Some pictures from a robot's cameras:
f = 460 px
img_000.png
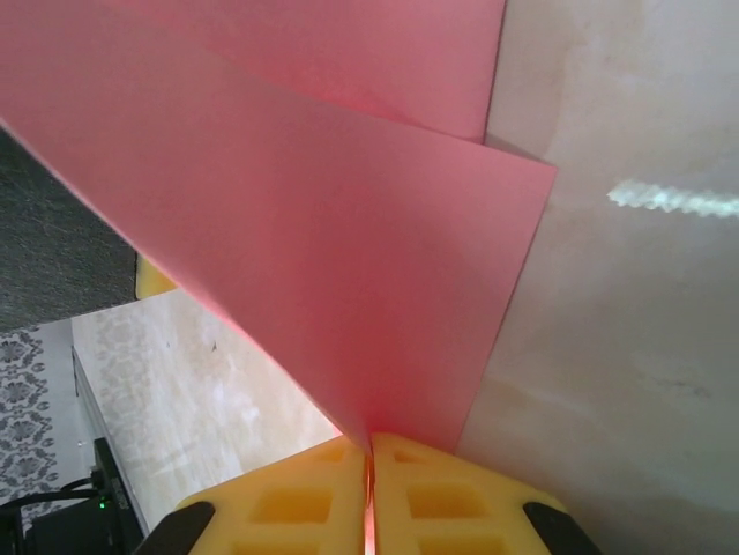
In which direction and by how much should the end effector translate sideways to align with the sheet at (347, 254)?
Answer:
left by 0.4 centimeters
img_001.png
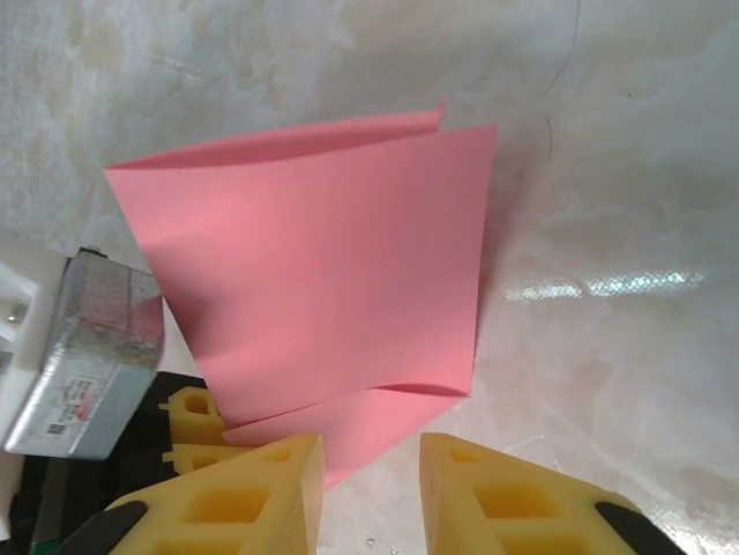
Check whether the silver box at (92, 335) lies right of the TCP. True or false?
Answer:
false
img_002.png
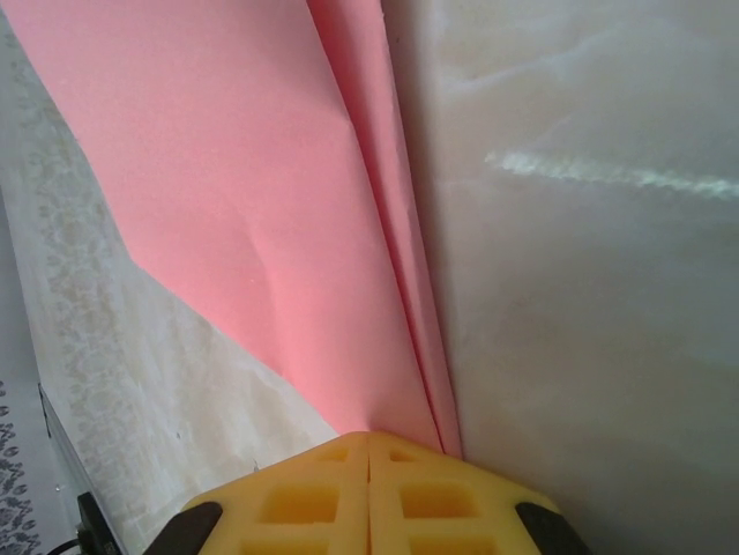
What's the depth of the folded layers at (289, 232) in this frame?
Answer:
8.9 centimeters
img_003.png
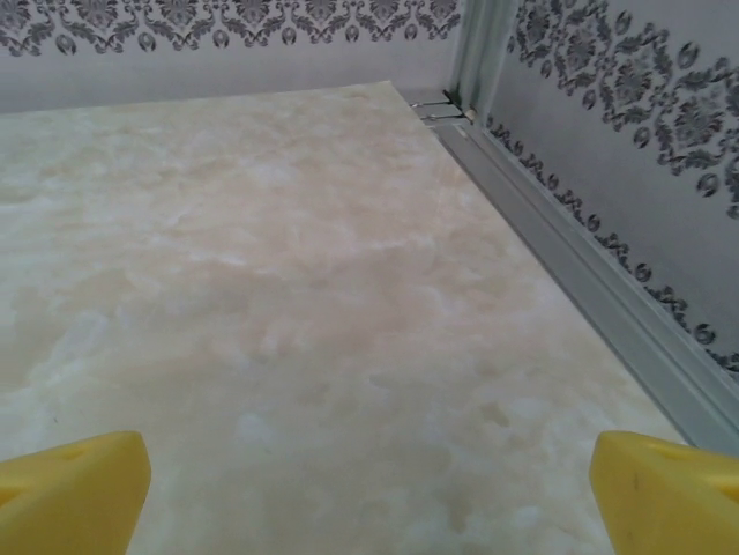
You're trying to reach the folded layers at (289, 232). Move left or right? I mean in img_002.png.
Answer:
left
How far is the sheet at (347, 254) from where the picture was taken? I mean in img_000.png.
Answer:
7.7 centimeters
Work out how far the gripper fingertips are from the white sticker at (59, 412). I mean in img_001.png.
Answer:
7.1 centimeters
